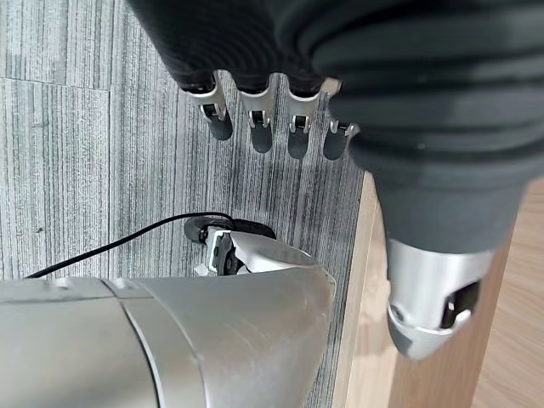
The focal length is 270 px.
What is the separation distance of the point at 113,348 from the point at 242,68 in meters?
0.095

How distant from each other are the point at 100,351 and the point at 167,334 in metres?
0.022

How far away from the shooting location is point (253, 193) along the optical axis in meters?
0.560

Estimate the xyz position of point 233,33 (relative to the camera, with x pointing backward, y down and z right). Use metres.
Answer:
(-0.066, -0.045, -0.011)

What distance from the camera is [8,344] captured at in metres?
0.071

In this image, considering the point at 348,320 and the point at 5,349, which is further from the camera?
the point at 348,320

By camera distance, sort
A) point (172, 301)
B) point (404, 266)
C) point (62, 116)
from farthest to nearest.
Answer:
point (62, 116) → point (172, 301) → point (404, 266)

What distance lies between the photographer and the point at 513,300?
0.557 metres

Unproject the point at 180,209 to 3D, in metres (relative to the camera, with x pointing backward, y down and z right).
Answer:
(-0.541, -0.017, -0.198)

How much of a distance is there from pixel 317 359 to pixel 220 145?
17.95 inches

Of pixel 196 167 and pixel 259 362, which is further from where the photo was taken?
pixel 196 167

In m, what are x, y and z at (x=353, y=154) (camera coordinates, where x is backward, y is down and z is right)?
(-0.065, -0.015, 0.018)

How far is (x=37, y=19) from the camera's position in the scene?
453 millimetres

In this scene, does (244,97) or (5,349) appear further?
(244,97)

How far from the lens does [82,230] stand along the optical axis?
517 millimetres

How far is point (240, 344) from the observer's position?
118mm

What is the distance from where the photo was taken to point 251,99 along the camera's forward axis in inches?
5.82

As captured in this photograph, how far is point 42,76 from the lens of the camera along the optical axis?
0.468 metres

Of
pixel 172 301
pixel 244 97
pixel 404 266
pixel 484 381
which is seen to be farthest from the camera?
pixel 484 381

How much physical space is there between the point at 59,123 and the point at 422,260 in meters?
0.628

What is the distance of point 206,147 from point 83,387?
19.81 inches

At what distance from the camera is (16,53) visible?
0.455 metres

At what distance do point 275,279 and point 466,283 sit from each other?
0.468 ft
